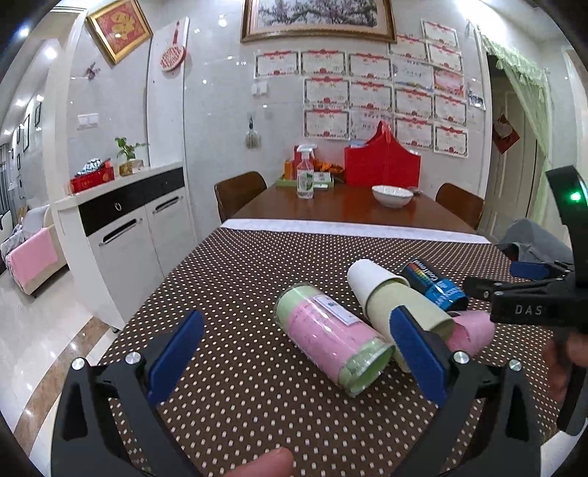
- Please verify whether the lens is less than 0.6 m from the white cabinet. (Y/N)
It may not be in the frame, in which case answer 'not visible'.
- N.
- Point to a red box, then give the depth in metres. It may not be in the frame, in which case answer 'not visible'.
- (382, 161), 1.056 m
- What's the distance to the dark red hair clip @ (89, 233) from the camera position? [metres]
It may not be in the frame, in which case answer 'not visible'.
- not visible
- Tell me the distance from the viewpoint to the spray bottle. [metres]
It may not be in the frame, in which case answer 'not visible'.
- 0.844 m.
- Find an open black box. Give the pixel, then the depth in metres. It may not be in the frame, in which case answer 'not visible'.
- not visible
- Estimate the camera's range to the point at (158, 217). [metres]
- 1.160 m.
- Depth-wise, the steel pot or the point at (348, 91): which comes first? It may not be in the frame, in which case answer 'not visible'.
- not visible
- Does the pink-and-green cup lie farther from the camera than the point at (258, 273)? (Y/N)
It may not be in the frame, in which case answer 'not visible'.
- N.
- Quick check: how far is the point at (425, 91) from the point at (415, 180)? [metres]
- 0.630 m.
